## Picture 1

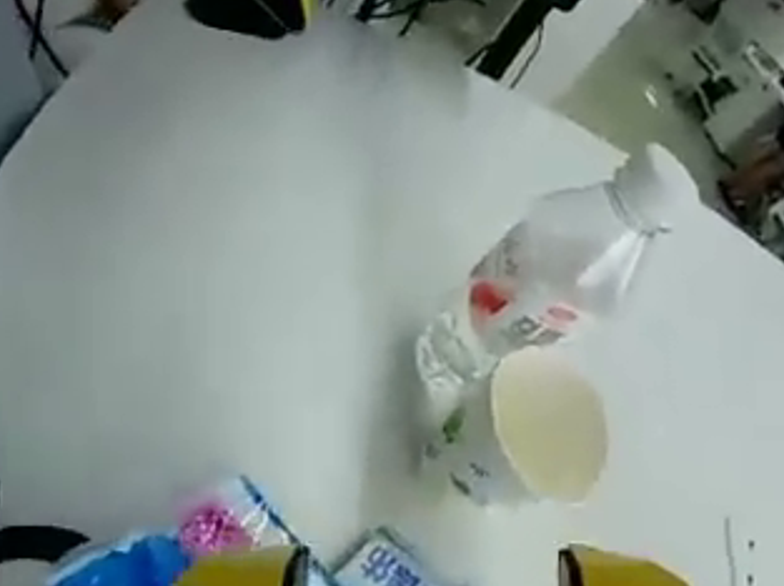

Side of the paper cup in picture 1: right.
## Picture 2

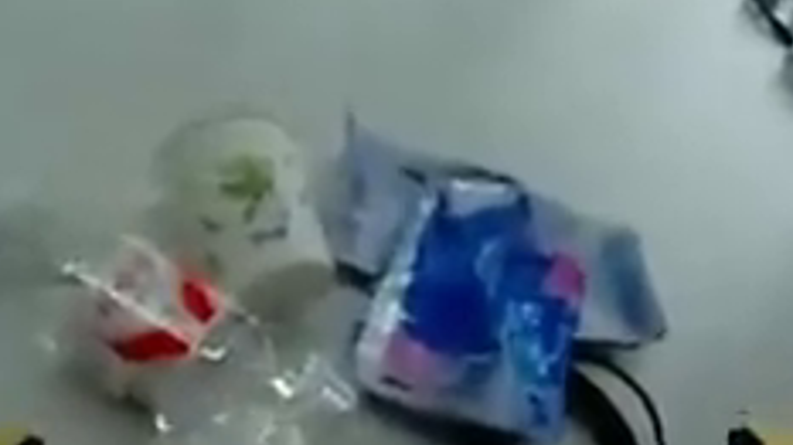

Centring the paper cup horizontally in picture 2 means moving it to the right.
